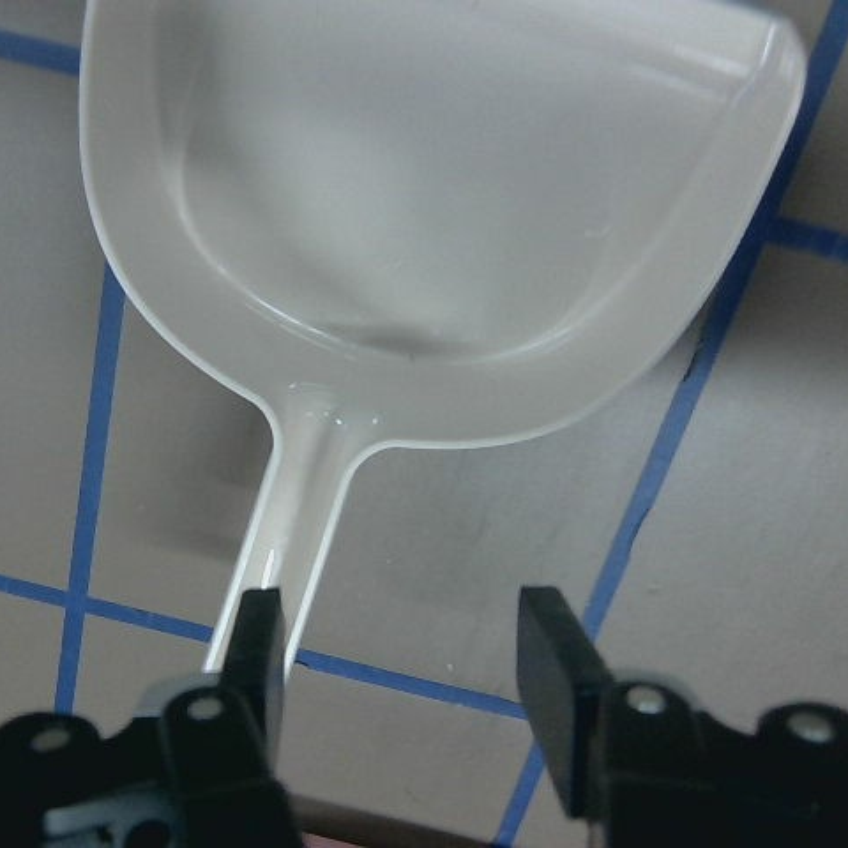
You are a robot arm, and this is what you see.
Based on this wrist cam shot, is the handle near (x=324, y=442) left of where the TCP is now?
yep

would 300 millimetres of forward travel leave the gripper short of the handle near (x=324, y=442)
nope

